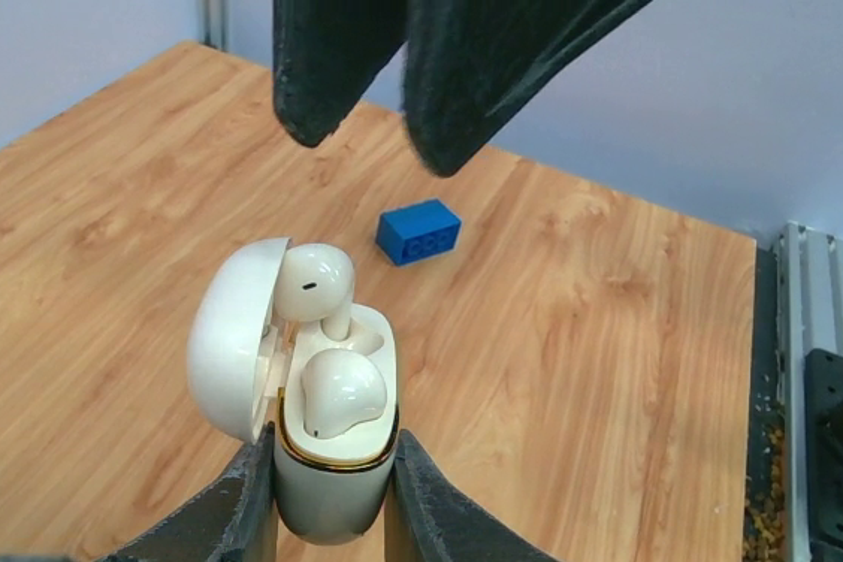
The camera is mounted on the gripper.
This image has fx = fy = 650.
Determine the physical width of the blue block at (420, 227). Roughly is fine.
Somewhere near 5 centimetres.
What's the camera depth reading for the white charging case at (253, 351)? Roughly is fine.
Roughly 10 centimetres.
how long is the thing, the blue block at (420, 227)
Roughly is fine.
About 7 centimetres, I think.
Could you figure out which of the earbud at (346, 389) and the blue block at (420, 227) is farther away?
The blue block, I'd say.
